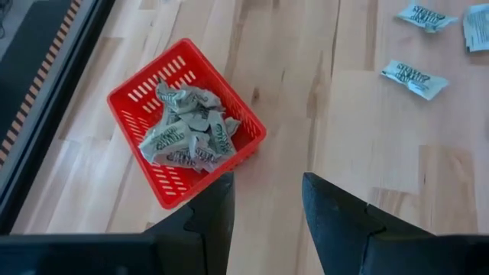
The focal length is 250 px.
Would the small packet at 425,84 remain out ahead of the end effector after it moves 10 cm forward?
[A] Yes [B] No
[A]
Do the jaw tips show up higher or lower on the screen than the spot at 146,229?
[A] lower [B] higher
[B]
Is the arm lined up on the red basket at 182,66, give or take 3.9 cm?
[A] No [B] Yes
[A]
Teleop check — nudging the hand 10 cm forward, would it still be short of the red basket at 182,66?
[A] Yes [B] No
[A]
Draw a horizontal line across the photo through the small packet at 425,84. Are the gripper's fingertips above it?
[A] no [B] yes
[A]
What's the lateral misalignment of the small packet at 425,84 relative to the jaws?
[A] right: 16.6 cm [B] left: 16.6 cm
[A]
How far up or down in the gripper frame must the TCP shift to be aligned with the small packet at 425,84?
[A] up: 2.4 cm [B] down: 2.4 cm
[A]
